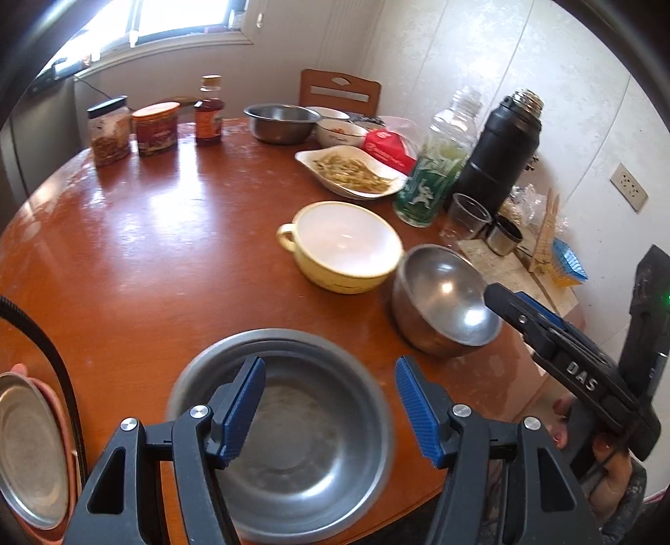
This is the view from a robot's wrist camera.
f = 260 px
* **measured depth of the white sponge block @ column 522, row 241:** No white sponge block in this image
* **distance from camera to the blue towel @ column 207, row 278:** No blue towel in this image
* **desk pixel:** column 146, row 260
